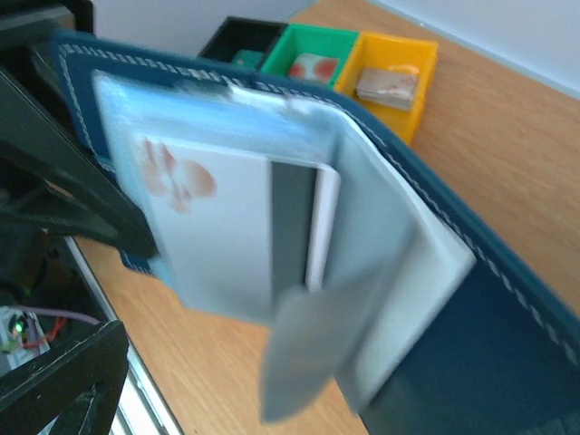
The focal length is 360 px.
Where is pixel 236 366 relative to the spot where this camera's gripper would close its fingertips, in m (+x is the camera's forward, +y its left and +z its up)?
(0.311, 0.059, -0.140)

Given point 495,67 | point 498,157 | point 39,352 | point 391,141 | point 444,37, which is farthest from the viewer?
point 444,37

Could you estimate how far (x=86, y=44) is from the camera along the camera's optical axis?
0.089 metres

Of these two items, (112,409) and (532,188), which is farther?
(532,188)

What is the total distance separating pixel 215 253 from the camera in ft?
0.376

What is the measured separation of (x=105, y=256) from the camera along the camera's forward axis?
0.505m

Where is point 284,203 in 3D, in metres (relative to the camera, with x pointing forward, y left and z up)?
(0.093, 0.001, 0.003)

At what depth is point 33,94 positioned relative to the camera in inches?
5.18

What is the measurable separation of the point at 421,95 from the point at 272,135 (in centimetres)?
45.1

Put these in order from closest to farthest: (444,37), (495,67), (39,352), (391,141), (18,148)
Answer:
(391,141) → (18,148) → (39,352) → (495,67) → (444,37)

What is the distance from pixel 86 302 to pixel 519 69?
0.750 meters

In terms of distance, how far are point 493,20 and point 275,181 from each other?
2.220 ft

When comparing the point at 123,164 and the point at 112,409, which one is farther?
the point at 123,164

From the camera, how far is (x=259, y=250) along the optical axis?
0.350ft

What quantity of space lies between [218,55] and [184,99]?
0.599 meters

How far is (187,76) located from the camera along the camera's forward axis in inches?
3.44

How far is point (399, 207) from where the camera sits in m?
0.075

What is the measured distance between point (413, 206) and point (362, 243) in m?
0.019

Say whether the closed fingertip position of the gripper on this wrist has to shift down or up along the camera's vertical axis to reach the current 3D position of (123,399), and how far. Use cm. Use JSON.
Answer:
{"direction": "down", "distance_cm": 17.8}

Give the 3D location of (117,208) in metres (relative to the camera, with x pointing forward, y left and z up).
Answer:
(0.119, 0.057, 0.002)

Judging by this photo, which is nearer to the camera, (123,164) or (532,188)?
(123,164)

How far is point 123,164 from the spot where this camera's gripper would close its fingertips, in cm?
7.1

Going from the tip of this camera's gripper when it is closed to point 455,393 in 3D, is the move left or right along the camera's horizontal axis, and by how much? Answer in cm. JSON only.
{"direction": "right", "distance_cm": 3.8}

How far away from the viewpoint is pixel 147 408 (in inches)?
15.64

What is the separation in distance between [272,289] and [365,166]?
0.058 m

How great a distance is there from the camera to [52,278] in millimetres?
432

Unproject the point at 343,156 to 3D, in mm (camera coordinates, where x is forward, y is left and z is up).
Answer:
(84, -13, 14)
